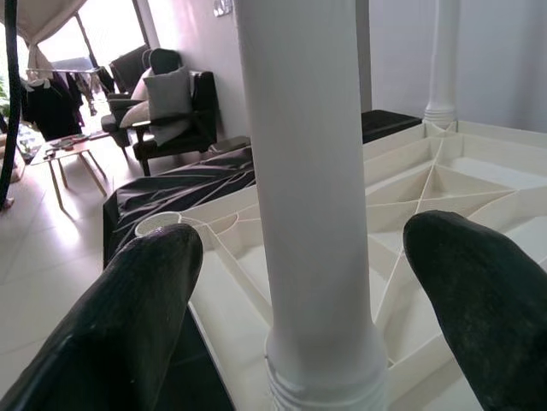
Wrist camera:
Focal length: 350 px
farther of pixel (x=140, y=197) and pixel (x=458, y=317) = pixel (x=140, y=197)
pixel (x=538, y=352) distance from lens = 6 cm
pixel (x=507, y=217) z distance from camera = 33 cm
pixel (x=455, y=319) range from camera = 8 cm
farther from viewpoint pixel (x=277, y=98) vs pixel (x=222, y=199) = pixel (x=222, y=199)
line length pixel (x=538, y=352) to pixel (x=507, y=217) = 33 cm
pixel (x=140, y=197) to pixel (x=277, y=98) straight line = 50 cm
